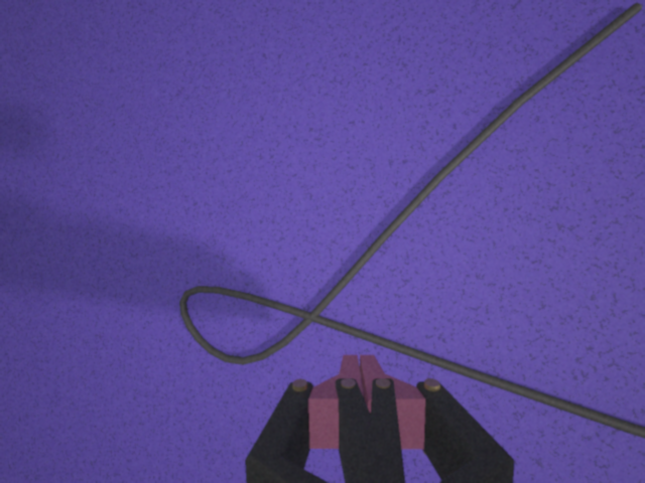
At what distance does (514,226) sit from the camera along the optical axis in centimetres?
14.9

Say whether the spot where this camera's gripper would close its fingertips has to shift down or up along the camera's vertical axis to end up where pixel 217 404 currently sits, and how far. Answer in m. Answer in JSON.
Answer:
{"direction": "down", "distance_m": 0.045}

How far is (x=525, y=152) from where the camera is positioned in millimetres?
151

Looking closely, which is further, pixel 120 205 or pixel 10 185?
pixel 10 185

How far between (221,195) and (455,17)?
0.166m

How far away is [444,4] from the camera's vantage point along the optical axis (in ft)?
0.553

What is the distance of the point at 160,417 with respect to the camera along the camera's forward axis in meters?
0.196

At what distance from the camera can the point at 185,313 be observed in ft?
0.634

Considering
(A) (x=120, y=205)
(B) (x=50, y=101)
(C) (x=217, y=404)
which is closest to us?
(C) (x=217, y=404)

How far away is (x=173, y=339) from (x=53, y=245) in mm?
131

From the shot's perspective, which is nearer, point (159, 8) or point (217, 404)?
point (217, 404)

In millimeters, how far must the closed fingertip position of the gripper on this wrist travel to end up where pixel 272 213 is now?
104

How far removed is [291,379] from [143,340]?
0.106m

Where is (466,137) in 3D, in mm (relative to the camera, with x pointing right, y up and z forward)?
(73, 53, 159)

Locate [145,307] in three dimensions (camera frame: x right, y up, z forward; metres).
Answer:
(-0.118, -0.044, 0.207)

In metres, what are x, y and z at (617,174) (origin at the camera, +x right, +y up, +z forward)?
(0.132, 0.030, 0.139)

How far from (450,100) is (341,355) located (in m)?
0.147

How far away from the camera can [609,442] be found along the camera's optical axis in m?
0.131

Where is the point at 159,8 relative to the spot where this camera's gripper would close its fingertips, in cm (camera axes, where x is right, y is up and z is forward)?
(-13.3, 22.3, 10.7)

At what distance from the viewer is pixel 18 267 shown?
246 millimetres

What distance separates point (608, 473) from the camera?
131 mm

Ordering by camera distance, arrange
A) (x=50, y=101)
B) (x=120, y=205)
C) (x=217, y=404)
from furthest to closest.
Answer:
(x=50, y=101) → (x=120, y=205) → (x=217, y=404)

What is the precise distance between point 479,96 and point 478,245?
7.7cm

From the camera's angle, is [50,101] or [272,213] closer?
[272,213]

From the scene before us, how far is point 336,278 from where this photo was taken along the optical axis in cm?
17.2

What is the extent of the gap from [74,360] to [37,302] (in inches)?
2.27
